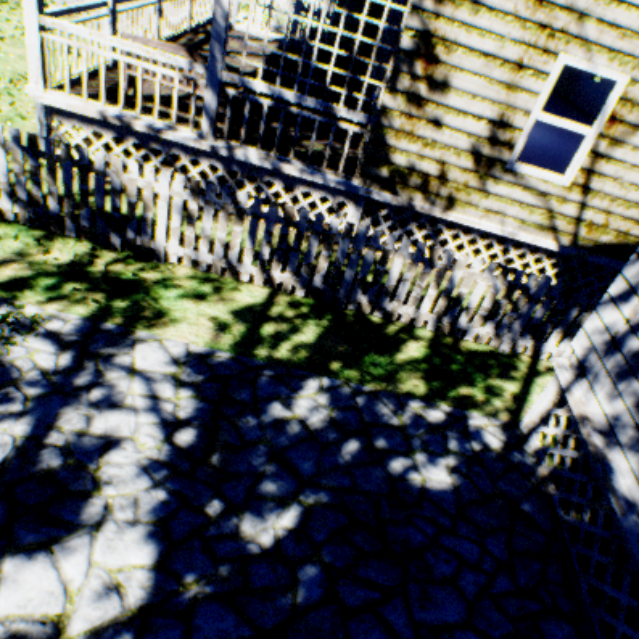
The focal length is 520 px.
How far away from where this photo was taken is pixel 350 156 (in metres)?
9.46

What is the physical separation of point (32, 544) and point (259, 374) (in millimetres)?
2686

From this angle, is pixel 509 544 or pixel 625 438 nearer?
pixel 625 438

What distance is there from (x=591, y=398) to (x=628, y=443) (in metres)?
0.72

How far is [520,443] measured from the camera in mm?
5937

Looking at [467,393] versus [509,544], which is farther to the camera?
[467,393]

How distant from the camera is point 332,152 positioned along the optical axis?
30.9 feet

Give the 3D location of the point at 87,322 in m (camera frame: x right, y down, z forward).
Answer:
(-2.56, 0.05, 5.80)

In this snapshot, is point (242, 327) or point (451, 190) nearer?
point (242, 327)

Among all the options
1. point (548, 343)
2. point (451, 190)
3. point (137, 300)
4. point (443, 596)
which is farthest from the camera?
point (451, 190)

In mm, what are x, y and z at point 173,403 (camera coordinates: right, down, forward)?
(-1456, 848, 5169)

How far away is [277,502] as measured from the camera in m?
4.54

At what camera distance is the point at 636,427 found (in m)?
4.26

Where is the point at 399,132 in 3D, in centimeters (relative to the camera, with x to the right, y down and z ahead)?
(120, -274, 770)

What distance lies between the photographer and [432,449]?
5509 millimetres

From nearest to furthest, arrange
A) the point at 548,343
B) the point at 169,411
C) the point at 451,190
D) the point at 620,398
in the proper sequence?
1. the point at 620,398
2. the point at 169,411
3. the point at 548,343
4. the point at 451,190

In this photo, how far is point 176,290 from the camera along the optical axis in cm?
667

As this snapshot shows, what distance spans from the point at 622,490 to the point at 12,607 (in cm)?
466

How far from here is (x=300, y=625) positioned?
3751 mm

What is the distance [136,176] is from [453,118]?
4459mm

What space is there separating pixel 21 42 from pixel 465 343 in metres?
13.0

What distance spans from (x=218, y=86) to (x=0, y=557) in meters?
6.42

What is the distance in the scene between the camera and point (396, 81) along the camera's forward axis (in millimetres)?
7316
